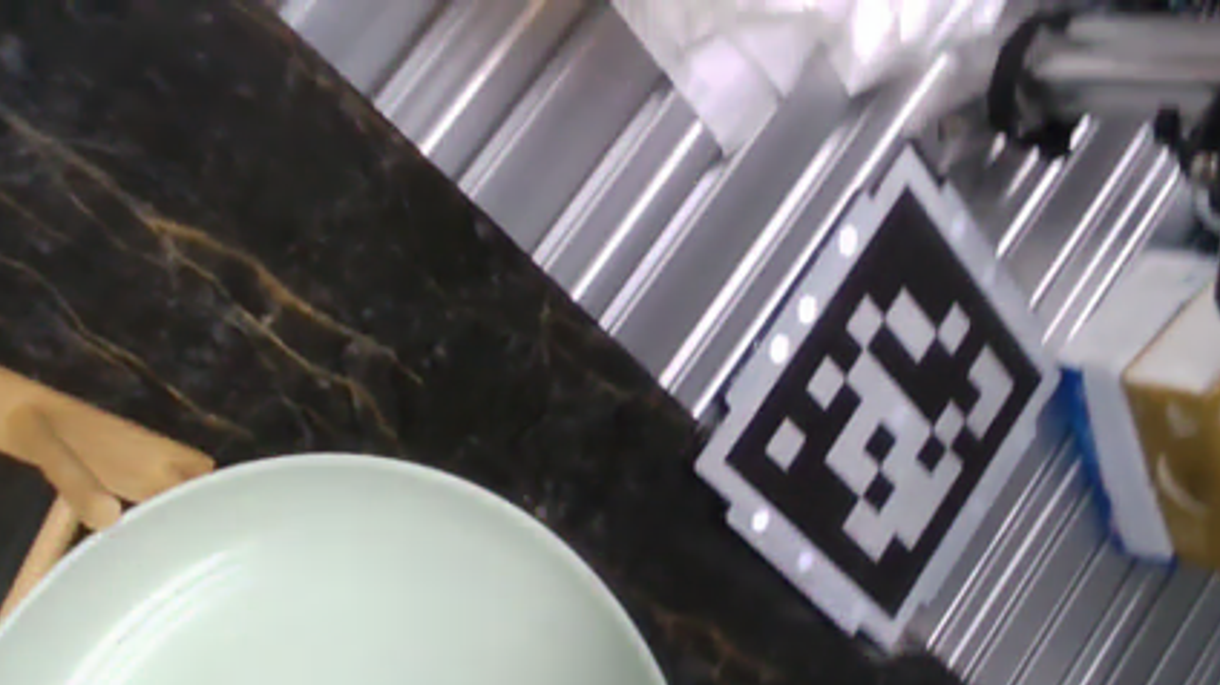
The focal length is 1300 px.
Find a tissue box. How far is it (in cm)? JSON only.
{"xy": [1169, 389], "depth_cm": 63.6}
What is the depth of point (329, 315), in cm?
43.5
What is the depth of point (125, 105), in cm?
38.1
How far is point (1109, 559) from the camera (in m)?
0.767
